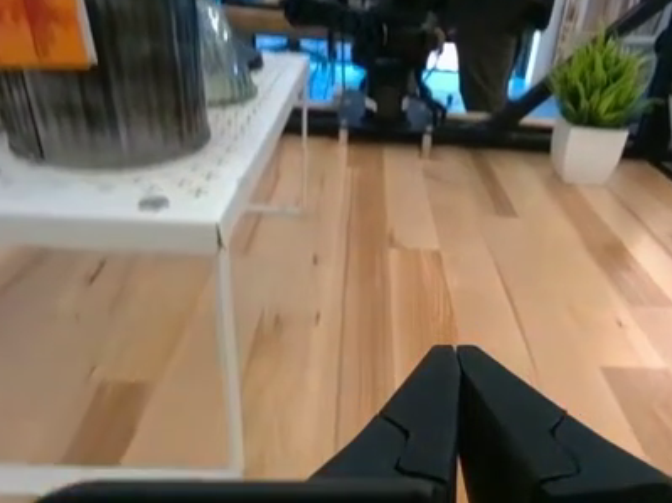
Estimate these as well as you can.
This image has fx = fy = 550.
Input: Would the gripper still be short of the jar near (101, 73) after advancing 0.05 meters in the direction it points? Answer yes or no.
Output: Yes.
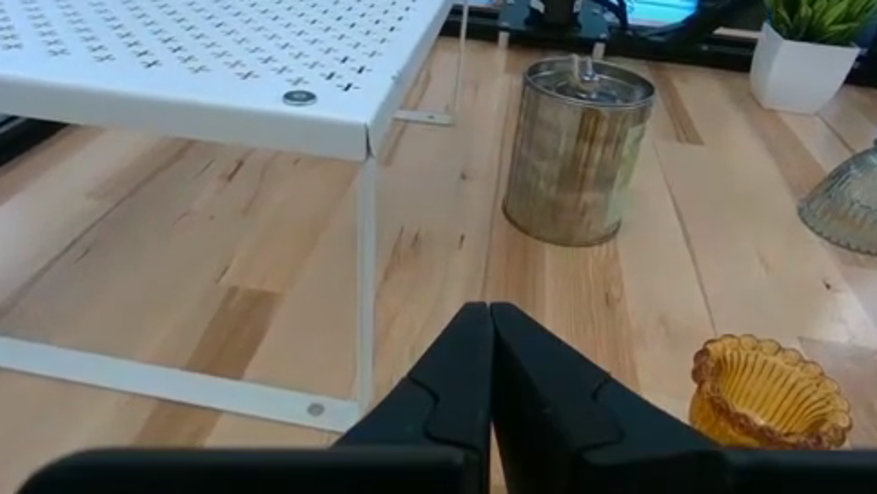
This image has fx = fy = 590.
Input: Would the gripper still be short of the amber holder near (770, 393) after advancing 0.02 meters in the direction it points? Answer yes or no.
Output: Yes.
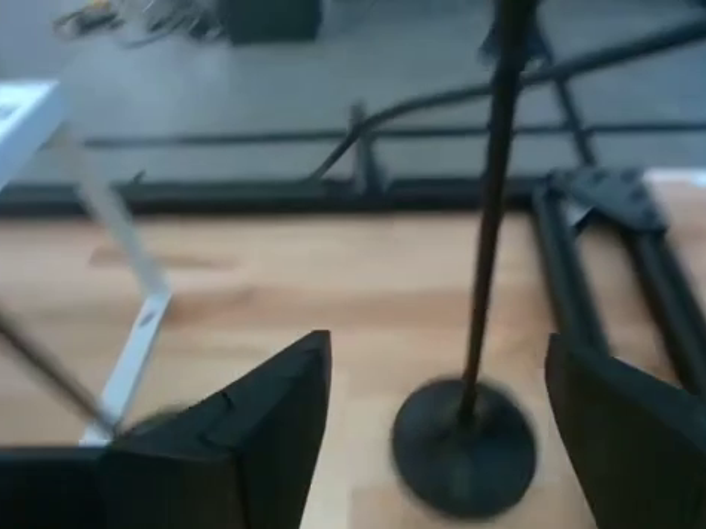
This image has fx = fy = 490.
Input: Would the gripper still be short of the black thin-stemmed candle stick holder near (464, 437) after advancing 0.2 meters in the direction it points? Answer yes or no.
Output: No.
